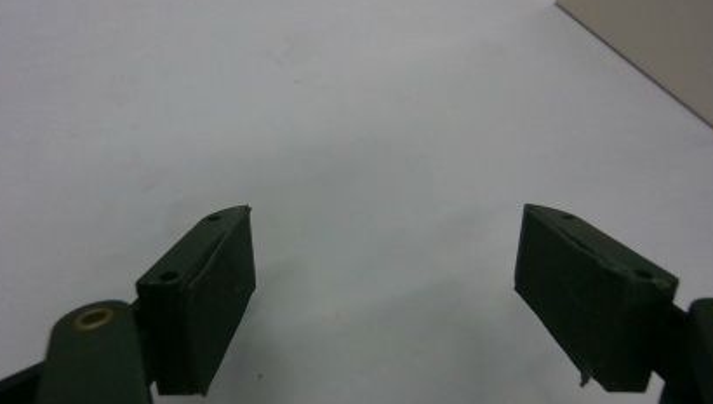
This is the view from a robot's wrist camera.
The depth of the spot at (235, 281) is 3.3 inches.
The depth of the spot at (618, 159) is 6.4 inches.
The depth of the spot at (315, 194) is 5.3 inches.
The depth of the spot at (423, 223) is 5.2 inches.
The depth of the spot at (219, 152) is 5.5 inches.
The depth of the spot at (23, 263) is 4.2 inches.
